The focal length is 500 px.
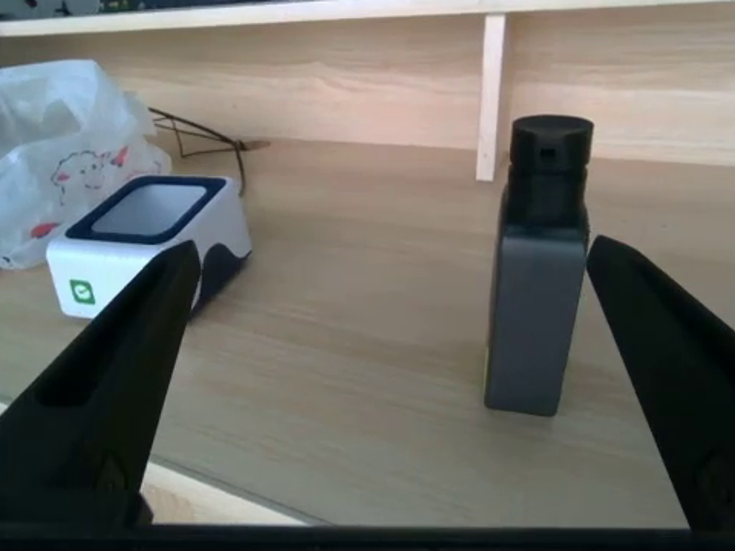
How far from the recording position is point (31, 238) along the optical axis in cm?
41.1

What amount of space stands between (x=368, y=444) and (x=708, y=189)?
16.40 inches

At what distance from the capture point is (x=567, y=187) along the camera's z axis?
0.172m

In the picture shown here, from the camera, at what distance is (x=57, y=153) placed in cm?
43.6

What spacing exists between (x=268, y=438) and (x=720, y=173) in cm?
49.7

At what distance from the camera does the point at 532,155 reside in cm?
17.0

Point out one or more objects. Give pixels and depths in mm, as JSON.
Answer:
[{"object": "bottle", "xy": [538, 276], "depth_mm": 187}]

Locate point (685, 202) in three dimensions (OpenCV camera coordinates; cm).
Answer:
(28.1, -6.4, 44.3)

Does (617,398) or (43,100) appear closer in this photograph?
(617,398)

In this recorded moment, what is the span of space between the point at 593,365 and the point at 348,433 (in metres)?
0.139

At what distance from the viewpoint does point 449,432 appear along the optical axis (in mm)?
248

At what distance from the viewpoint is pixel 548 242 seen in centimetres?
17.8

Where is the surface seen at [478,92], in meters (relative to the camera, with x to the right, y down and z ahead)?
(0.126, -0.209, 0.572)

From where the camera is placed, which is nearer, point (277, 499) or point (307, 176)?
point (277, 499)

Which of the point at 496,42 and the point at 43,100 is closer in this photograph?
the point at 496,42

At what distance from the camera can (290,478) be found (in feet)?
0.768

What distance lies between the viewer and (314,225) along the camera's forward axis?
45.9 centimetres

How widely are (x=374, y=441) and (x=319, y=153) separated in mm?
465
